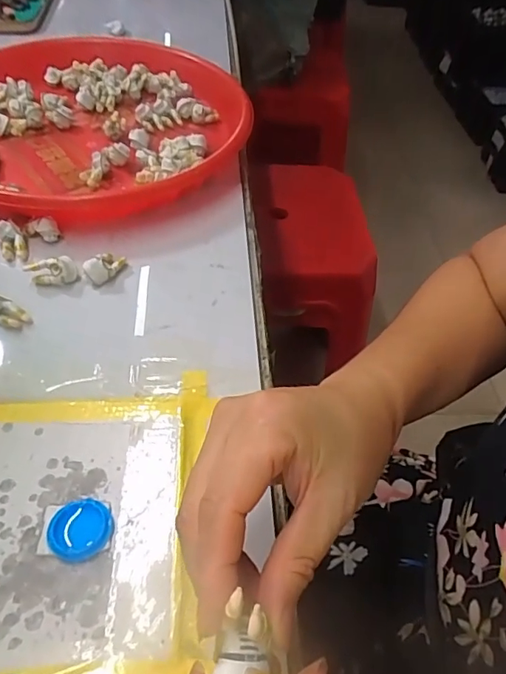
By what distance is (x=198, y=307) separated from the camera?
355mm

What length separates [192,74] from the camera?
539mm

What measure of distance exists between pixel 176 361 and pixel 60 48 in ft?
1.413

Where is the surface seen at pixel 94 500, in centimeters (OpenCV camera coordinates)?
(-8.1, 8.4, 25.9)

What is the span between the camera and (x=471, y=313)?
308mm

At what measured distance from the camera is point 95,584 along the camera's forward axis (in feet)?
0.768

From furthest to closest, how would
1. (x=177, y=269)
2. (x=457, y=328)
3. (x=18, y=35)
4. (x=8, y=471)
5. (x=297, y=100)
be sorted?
1. (x=297, y=100)
2. (x=18, y=35)
3. (x=177, y=269)
4. (x=457, y=328)
5. (x=8, y=471)

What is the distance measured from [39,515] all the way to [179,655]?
98mm

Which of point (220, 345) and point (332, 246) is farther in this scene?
point (332, 246)

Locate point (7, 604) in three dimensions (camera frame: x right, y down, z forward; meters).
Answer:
(-0.110, 0.121, 0.228)

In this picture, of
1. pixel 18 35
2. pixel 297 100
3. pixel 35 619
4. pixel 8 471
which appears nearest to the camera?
pixel 35 619

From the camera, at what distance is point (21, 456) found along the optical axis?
0.275m

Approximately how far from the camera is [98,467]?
273mm

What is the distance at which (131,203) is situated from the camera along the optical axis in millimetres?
393

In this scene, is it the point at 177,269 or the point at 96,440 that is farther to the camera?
the point at 177,269

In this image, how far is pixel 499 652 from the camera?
0.212 metres

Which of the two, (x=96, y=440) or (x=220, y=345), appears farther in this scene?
(x=220, y=345)

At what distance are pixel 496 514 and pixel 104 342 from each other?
0.248 metres

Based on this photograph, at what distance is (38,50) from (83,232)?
286 millimetres

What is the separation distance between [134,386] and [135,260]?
115 mm

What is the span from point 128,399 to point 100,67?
1.407 ft

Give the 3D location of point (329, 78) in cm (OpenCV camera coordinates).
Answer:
(20.6, -69.4, 134.9)

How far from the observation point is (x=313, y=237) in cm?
82.9
